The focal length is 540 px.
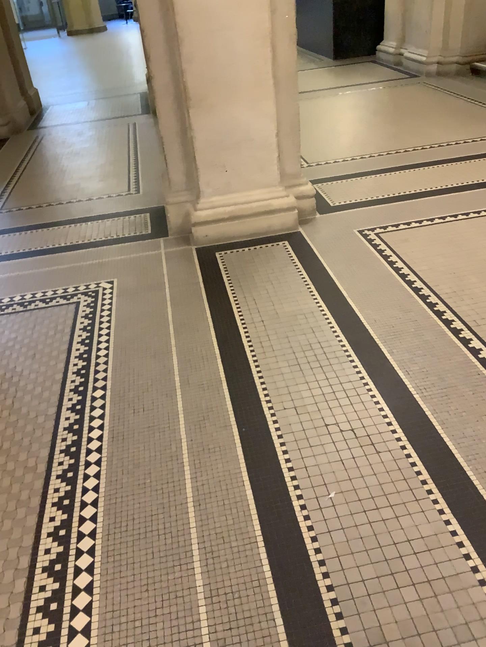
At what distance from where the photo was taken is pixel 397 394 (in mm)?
2158

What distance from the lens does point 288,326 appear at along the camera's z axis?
104 inches

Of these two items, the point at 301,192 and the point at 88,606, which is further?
the point at 301,192

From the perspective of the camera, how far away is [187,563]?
1622mm

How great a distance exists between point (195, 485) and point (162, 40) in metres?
2.60

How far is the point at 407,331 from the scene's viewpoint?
251cm

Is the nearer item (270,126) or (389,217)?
(270,126)

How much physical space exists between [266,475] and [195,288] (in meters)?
1.43

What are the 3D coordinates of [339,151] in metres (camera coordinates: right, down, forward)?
(0.87, -1.47, 4.83)

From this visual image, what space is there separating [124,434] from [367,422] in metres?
0.94

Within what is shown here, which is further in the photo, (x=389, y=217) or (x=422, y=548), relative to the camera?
(x=389, y=217)

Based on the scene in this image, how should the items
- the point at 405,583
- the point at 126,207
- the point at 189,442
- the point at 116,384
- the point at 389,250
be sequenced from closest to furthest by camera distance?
the point at 405,583, the point at 189,442, the point at 116,384, the point at 389,250, the point at 126,207

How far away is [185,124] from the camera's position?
3369mm

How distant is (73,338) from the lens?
9.00 feet

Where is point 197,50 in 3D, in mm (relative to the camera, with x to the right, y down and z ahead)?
(-250, -1501, 3045)

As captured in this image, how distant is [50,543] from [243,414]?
0.82m

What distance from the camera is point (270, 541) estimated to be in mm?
1656

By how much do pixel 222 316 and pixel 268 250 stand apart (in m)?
0.79

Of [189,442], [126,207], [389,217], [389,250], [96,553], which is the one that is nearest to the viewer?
[96,553]

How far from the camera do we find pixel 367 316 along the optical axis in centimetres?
265

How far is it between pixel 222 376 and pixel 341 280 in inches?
39.0

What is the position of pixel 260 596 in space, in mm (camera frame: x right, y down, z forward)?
(53, 783, 1510)

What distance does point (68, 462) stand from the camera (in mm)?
2016
